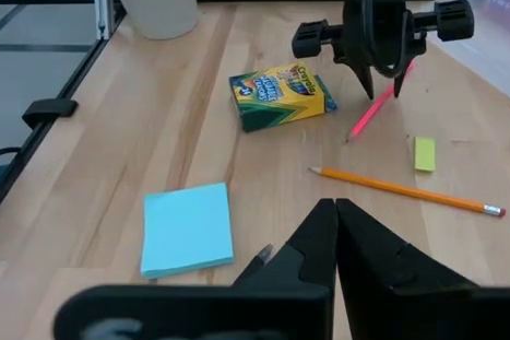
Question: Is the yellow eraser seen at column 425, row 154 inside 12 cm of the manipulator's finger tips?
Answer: No

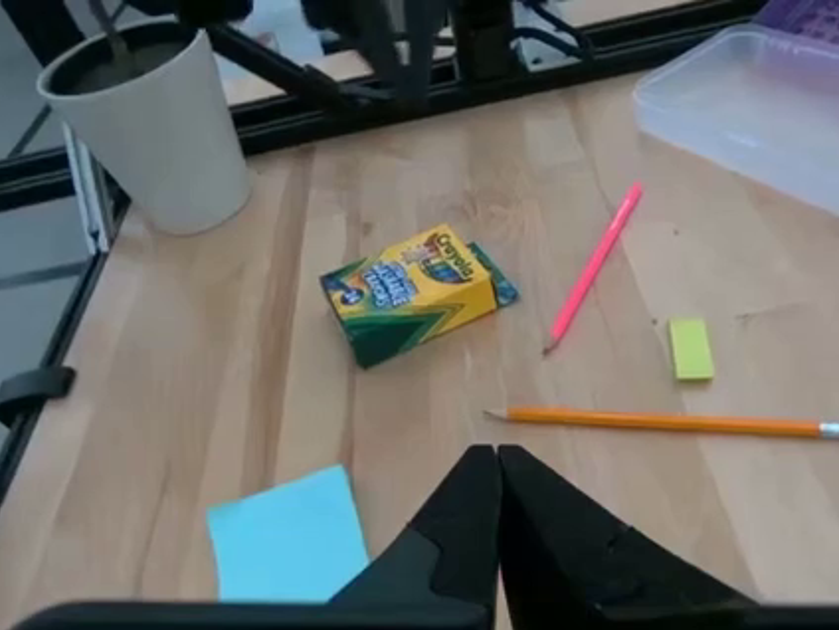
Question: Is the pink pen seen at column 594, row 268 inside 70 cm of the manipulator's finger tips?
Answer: Yes

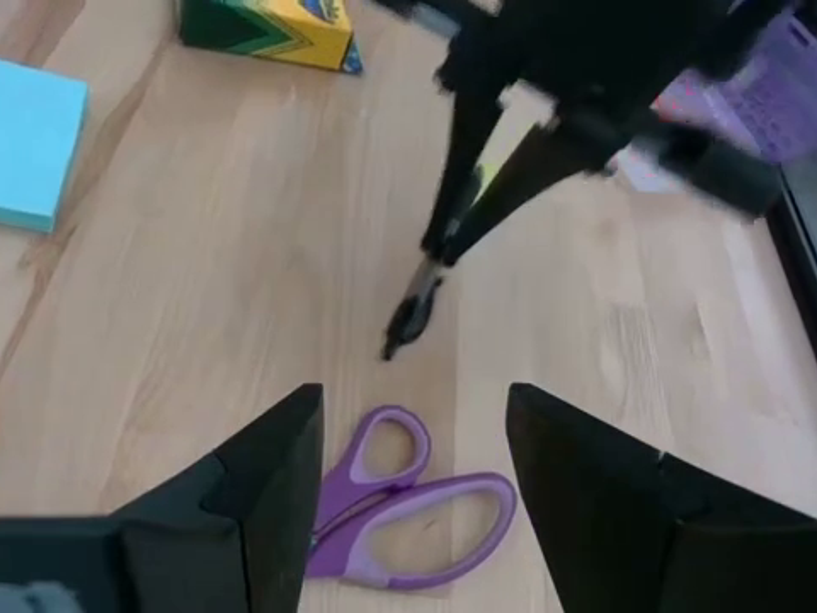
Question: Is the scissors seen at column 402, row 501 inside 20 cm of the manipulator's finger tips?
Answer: Yes

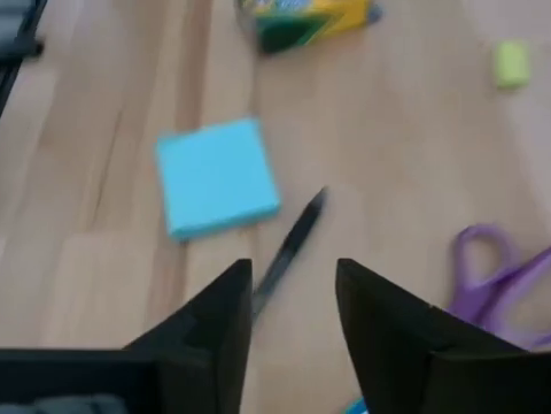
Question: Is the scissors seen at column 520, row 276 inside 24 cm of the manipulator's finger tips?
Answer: Yes

